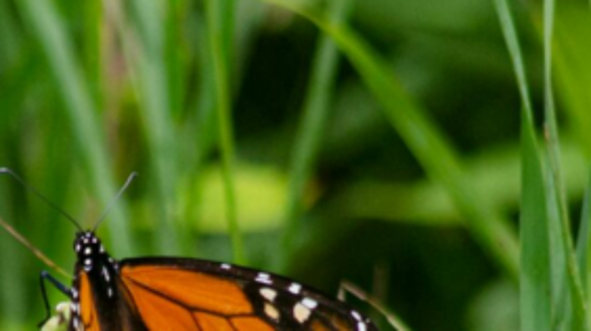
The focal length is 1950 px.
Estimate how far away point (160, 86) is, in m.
0.54
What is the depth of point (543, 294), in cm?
42.1
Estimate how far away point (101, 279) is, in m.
0.45
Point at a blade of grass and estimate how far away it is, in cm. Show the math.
Pixel: (430, 149)
Endpoints: (338, 26), (518, 271)
Apparent size = sqrt((518 - 338)^2 + (271 - 26)^2) = 304 px
Physical size ≈ 7.5 cm
Distance = focal length * physical size / apparent size = 1950 * 7.5 / 304 = 48.1 cm
